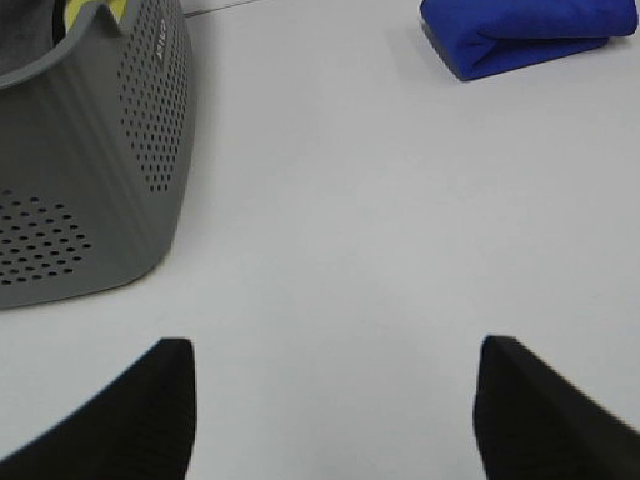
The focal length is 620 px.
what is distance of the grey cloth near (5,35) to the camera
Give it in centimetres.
approximately 46.4 centimetres
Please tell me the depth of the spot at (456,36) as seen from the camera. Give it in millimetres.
approximately 540 millimetres
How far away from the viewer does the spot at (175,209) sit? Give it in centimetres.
approximately 48.6 centimetres
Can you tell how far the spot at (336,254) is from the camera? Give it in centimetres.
approximately 45.3 centimetres
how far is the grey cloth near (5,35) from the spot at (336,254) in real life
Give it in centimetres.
approximately 29.5 centimetres
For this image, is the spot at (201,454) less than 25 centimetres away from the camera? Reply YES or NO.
NO
